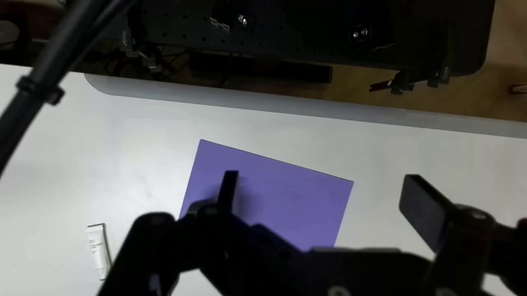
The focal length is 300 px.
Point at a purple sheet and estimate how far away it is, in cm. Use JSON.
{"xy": [291, 197], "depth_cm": 62.3}
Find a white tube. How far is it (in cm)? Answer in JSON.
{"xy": [94, 229], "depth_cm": 59.4}
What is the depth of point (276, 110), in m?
0.595
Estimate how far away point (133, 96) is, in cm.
57.3
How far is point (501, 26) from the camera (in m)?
1.577
